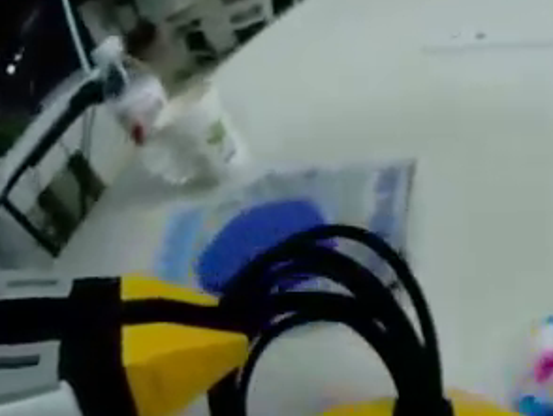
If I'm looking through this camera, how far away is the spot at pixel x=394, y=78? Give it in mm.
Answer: ~377 mm
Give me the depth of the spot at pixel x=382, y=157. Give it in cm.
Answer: ~29.3 cm
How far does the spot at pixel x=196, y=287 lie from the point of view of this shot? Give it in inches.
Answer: ~11.4 in
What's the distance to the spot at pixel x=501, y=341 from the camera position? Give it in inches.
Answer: ~6.0 in
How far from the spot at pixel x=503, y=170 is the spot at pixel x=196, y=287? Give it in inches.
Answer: ~9.0 in
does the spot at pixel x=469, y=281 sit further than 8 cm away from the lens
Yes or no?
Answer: yes
